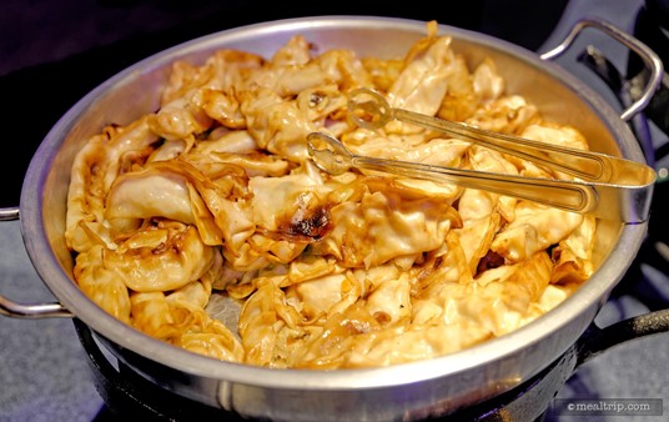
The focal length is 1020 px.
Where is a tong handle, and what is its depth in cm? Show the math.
Position in the image: (497, 182)
Edges: (310, 150), (649, 210)
Size in the image = √((649 - 310)² + (210 - 150)²) = 344 px
Actual size ≈ 20.9 cm
Distance = focal length × actual size / size in the image = 1020 × 20.9 / 344 = 62.0 cm
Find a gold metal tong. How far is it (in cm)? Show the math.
Position in the image: (574, 196)
Edges: (310, 134), (652, 196)
Size in the image = √((652 - 310)² + (196 - 134)²) = 348 px
Actual size ≈ 21.3 cm
Distance = focal length × actual size / size in the image = 1020 × 21.3 / 348 = 62.4 cm
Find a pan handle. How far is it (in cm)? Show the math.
Position in the image: (627, 43)
Edges: (573, 26), (659, 86)
Size in the image = √((659 - 573)² + (86 - 26)²) = 105 px
Actual size ≈ 7.4 cm
Distance = focal length × actual size / size in the image = 1020 × 7.4 / 105 = 71.9 cm
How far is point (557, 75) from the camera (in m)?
0.740
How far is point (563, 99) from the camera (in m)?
0.736
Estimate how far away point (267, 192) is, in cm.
66.6
